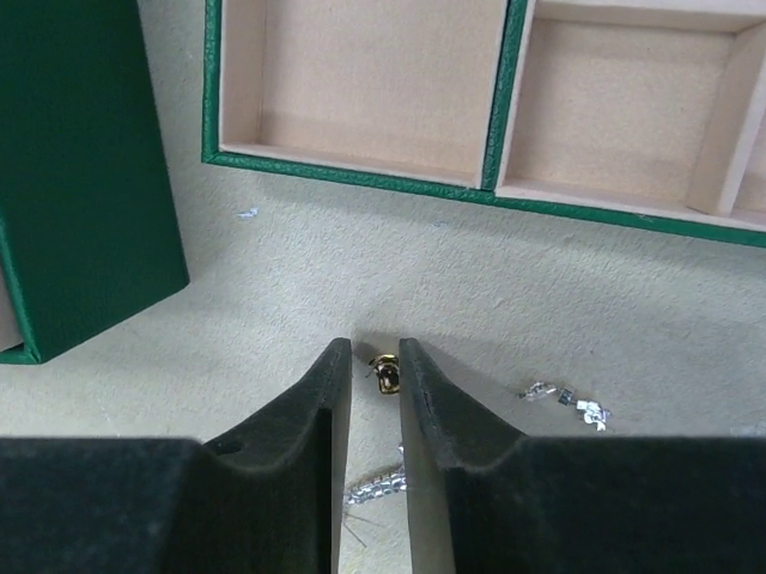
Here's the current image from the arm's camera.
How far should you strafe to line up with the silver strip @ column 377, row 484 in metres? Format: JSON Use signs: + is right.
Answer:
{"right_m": 0.001}
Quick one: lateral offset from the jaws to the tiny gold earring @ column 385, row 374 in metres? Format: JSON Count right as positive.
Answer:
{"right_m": 0.004}
